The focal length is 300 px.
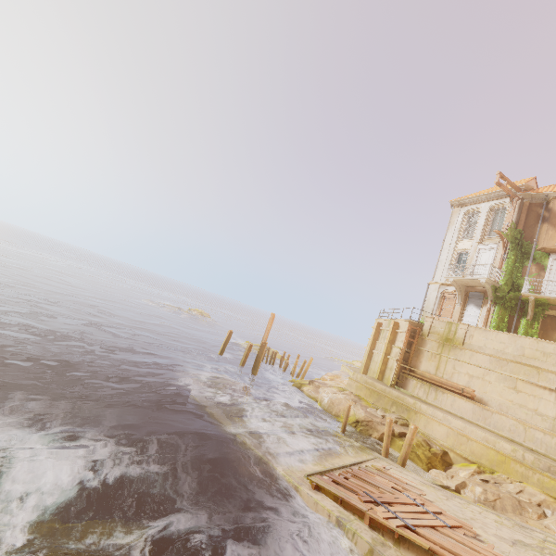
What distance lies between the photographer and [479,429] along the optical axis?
1563 centimetres

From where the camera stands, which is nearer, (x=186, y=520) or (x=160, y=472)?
(x=186, y=520)

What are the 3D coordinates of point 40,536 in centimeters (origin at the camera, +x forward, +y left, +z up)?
(580, 466, -507)

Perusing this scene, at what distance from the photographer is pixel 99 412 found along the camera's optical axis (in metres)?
12.1

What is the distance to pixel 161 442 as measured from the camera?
37.6ft

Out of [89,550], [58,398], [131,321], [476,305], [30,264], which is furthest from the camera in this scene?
[30,264]

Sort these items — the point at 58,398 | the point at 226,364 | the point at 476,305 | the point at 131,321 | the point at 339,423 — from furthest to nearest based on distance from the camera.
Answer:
the point at 131,321 > the point at 226,364 > the point at 476,305 > the point at 339,423 > the point at 58,398

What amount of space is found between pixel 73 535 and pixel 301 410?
16.9 m

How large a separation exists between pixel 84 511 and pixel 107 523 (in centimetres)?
62

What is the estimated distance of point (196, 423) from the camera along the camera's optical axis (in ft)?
45.8

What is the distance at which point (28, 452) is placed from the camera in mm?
8395

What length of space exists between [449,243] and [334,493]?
25559 mm

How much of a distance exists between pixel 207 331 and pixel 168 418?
33.3 metres

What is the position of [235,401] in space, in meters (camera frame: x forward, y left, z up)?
(16.52, 2.35, -6.95)

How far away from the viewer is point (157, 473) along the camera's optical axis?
958 cm

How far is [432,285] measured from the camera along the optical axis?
27665 millimetres

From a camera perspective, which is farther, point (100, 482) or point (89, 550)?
point (100, 482)

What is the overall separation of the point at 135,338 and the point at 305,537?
73.6ft

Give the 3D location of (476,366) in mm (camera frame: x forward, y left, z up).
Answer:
(17914, -12134, -5440)

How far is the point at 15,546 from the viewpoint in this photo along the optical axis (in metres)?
5.40

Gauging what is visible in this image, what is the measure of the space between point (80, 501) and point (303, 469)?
23.2 feet

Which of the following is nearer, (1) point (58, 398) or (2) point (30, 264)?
(1) point (58, 398)

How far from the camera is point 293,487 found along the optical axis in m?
9.60
